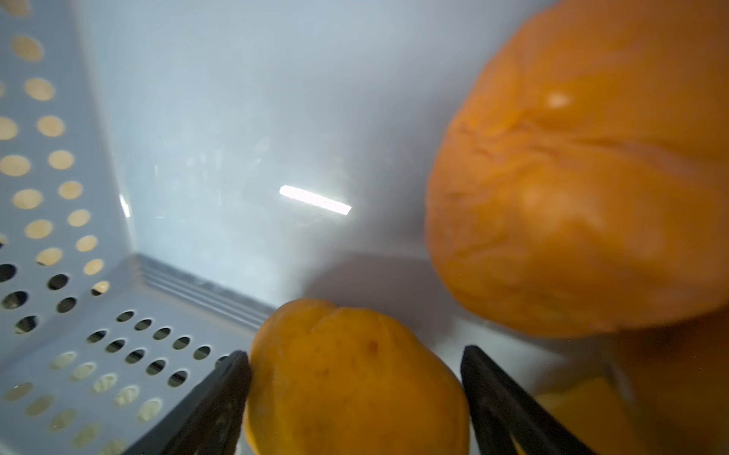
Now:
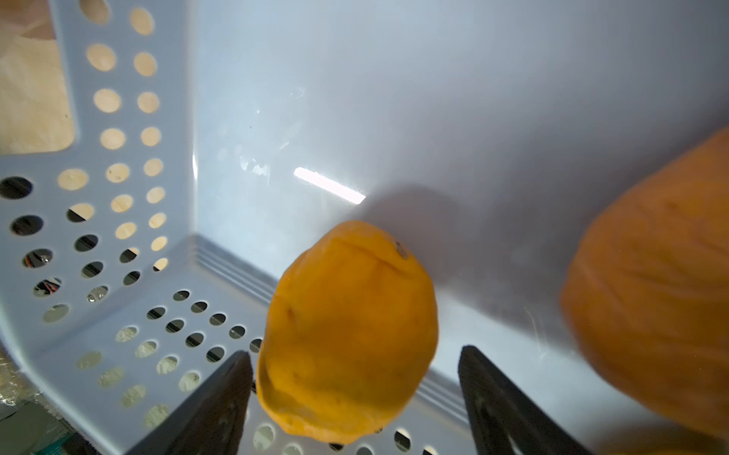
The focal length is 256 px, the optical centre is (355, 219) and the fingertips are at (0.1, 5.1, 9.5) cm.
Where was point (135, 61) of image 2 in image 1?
[26, 87]
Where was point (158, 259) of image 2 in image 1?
[96, 283]
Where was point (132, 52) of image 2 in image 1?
[22, 78]
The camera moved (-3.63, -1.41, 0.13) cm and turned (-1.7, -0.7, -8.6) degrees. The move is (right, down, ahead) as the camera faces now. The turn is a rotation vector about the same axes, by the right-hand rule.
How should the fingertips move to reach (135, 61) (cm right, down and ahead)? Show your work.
In image 1: (26, 87)
Lens distortion: small
With the camera's turn undone = (26, 87) rotated by (1.7, 0.7, 8.6) degrees = (52, 31)
Shift in x = 52 - 135 = -83 px
Pixels from centre = 52 - 355 = -303 px
Depth = (focal length * move right - pixels from centre * move ahead) / shift = (256 * (-3.63) - (-303) * 0.13) / (-83) = (-929.28 - (-39.39)) / (-83) = -889.89 / (-83) = 10.7 cm
Right of the camera ≈ -9.2 cm
Down from the camera ≈ -6.2 cm
From the fingertips = (right, down, depth) - fingertips = (-9.2, -6.2, 10.7) - (0.1, 5.1, 9.5) = (-9.3, -11.3, 1.2) cm
Between the fingers? no
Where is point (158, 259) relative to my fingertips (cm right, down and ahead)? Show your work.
In image 1: (96, 283)
Lens distortion: small
With the camera's turn undone = (96, 283) rotated by (1.7, 0.7, 8.6) degrees = (97, 236)
Shift in x = 97 - 158 = -61 px
Pixels from centre = 97 - 355 = -258 px
Depth = (focal length * move right - pixels from centre * move ahead) / shift = (256 * (-3.63) - (-258) * 0.13) / (-61) = (-929.28 - (-33.54)) / (-61) = -895.74 / (-61) = 14.7 cm
Right of the camera = (x - centre x) * depth / focal length = (158 - 355) * 14.7 / 256 = -11.3 cm
Down from the camera = (y - centre y) * depth / focal length = (259 - 219) * 14.7 / 256 = 2.3 cm
From the fingertips = (right, down, depth) - fingertips = (-11.3, 2.3, 14.7) - (0.1, 5.1, 9.5) = (-11.4, -2.8, 5.2) cm
Between the fingers? no
